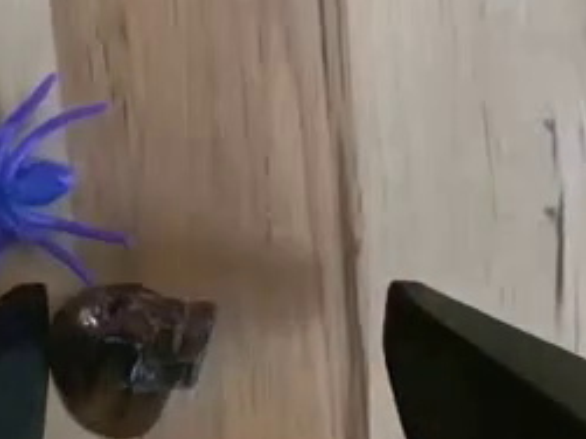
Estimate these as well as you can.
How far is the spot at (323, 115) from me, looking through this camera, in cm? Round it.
11 cm
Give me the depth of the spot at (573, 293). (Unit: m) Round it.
0.13 m
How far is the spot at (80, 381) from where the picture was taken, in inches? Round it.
4 in
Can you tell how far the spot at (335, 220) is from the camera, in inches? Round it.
5 in
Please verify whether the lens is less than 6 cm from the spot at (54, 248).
No
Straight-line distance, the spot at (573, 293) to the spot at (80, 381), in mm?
78 mm
